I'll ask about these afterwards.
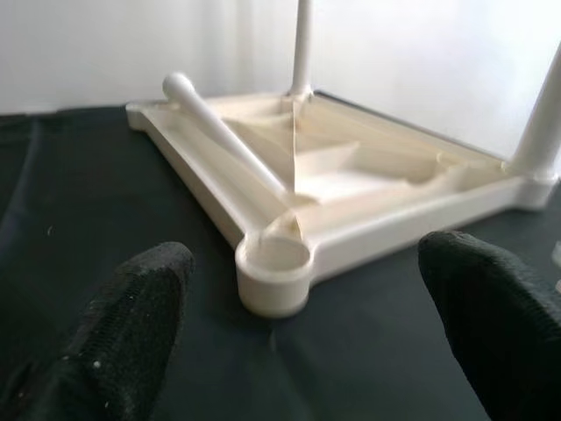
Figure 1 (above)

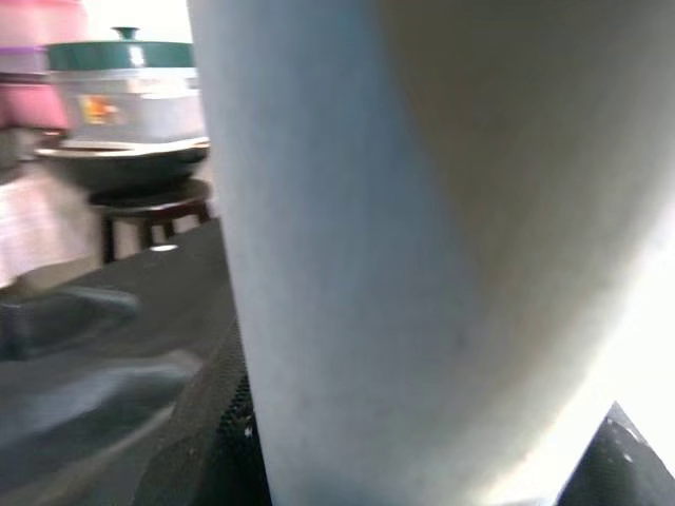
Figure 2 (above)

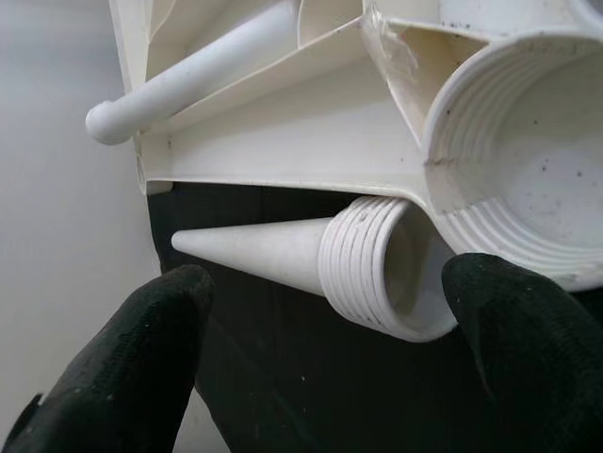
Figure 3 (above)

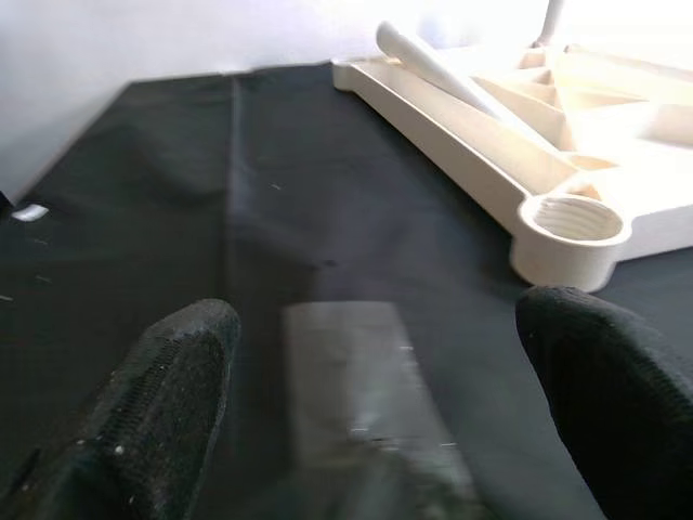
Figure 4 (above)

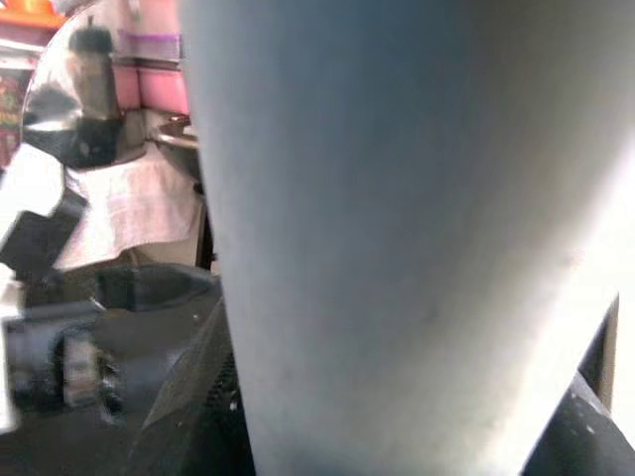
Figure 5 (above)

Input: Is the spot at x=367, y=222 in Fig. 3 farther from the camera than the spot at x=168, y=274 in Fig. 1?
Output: yes
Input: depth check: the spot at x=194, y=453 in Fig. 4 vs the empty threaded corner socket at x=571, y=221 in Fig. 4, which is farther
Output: the empty threaded corner socket at x=571, y=221 in Fig. 4
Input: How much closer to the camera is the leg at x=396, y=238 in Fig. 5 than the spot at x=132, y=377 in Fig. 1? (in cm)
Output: 2.0 centimetres
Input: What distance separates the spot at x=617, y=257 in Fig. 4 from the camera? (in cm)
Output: 24.0 centimetres
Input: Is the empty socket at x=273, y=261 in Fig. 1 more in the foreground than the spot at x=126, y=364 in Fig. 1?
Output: no
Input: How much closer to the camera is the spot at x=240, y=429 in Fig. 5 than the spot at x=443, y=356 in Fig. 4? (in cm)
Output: 13.3 centimetres
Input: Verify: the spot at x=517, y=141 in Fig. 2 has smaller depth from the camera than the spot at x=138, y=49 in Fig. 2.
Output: yes
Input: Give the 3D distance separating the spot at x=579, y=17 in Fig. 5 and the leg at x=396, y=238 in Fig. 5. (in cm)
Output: 2.6 centimetres
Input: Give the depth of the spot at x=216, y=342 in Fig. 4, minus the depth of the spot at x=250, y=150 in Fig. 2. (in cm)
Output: 3.7 centimetres
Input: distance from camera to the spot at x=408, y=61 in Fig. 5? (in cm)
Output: 3.7 centimetres
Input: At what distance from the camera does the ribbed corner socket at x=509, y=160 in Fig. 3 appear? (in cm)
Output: 10.9 centimetres
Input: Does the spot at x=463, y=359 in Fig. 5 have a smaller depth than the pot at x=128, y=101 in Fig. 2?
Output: yes
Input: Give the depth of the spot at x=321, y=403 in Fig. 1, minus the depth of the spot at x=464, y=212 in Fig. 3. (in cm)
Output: 6.7 centimetres
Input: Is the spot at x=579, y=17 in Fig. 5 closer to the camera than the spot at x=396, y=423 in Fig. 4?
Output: yes
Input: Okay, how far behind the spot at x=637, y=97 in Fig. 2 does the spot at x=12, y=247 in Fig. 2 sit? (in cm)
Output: 86.6 centimetres
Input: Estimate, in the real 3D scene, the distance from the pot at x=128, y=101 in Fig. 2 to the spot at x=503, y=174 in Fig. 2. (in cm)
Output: 91.9 centimetres
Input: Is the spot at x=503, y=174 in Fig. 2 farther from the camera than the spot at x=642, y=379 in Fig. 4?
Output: no
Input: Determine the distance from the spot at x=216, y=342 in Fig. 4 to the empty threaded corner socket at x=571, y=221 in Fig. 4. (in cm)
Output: 21.1 centimetres
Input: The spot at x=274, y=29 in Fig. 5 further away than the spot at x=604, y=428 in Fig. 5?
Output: no
